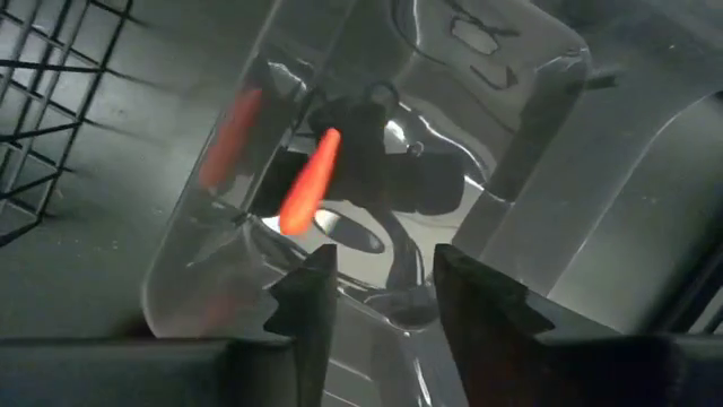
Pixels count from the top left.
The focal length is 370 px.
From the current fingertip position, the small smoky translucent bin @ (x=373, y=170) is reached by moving 4 millimeters left, 3 millimeters up and 95 millimeters forward.
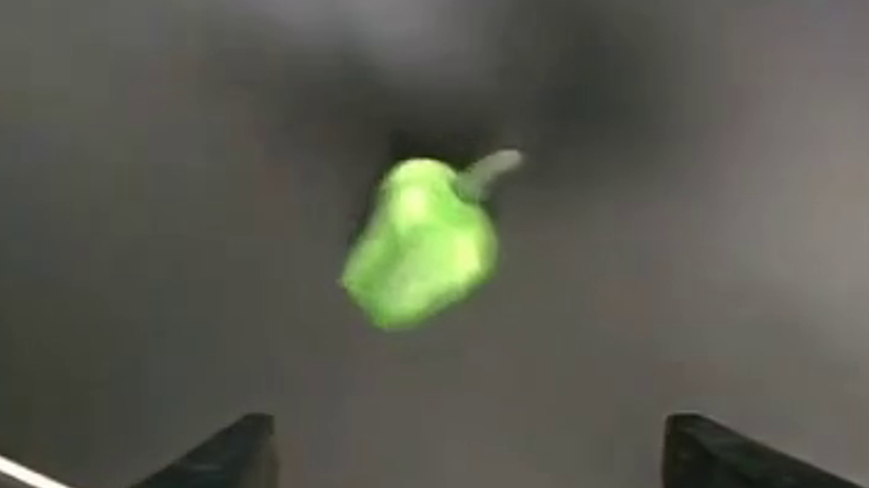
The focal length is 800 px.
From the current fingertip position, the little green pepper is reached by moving 10 millimeters left, 13 millimeters up and 64 millimeters forward.
